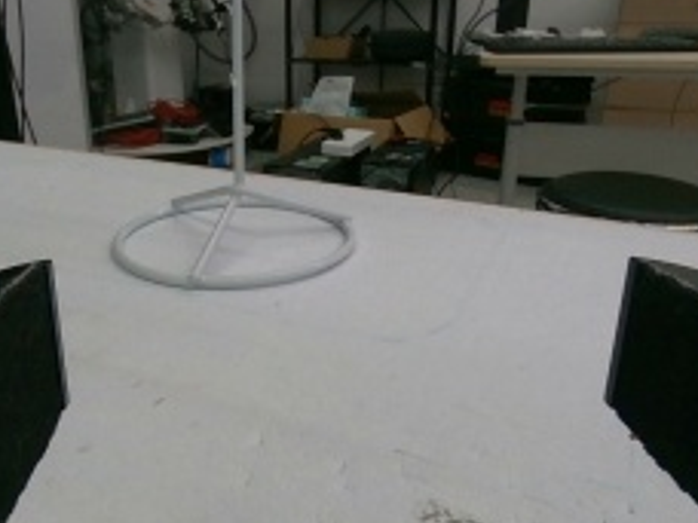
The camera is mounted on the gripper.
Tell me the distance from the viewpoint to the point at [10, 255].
0.349 metres

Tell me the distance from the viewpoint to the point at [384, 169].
1.779 metres

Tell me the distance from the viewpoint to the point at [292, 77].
3.303 metres

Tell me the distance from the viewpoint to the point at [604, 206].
1.191 metres

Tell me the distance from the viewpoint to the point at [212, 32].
3.008 metres

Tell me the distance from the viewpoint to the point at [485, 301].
0.314 metres

